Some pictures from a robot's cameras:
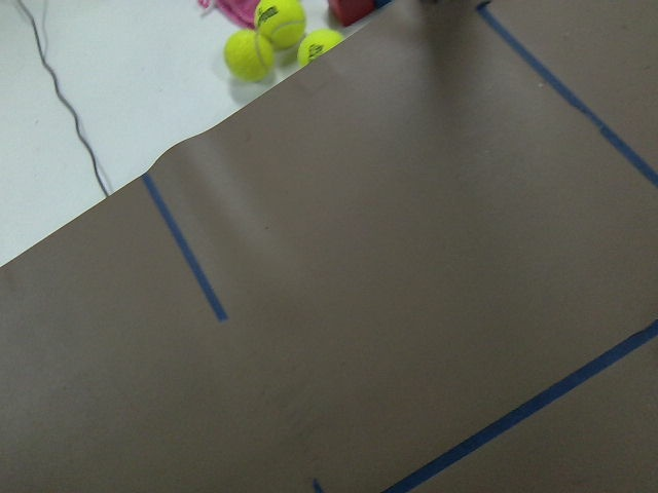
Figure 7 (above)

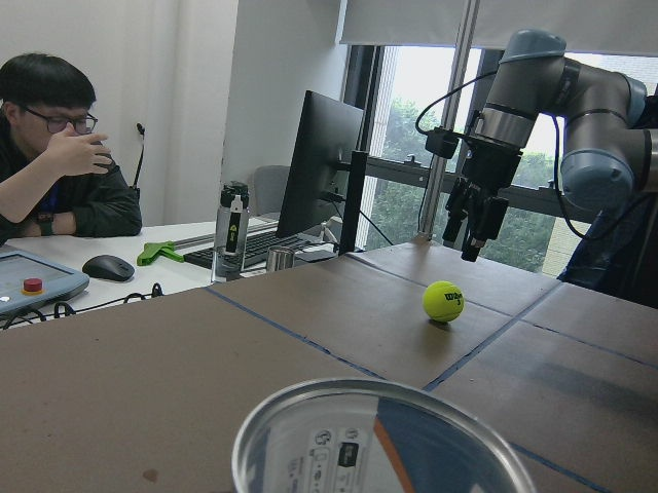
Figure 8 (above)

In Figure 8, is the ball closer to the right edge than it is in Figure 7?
yes
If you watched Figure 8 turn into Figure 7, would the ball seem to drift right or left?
left
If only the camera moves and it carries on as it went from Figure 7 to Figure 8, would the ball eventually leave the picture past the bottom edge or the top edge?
the bottom edge
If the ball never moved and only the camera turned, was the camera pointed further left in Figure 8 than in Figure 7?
yes
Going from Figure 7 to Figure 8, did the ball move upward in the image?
no
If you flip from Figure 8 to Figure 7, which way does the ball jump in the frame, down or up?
up
